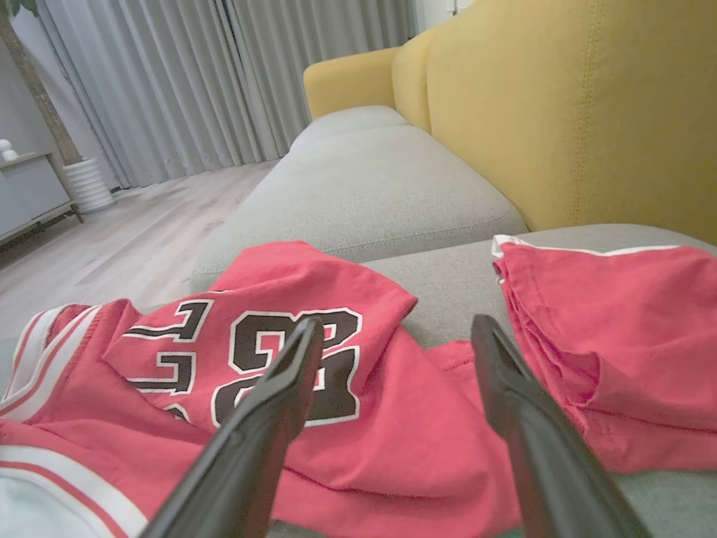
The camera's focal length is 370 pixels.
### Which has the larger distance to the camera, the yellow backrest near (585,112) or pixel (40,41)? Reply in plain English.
As for the yellow backrest near (585,112) and pixel (40,41), the farther away is pixel (40,41).

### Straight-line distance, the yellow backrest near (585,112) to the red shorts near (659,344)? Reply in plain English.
A string stretched from the yellow backrest near (585,112) to the red shorts near (659,344) would measure 395 mm.

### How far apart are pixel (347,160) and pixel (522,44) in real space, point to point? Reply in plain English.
Pixel (522,44) lies at a distance from pixel (347,160) of about 475 mm.

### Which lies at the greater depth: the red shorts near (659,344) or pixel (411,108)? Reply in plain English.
Given the red shorts near (659,344) and pixel (411,108), the farther one from the lens is pixel (411,108).

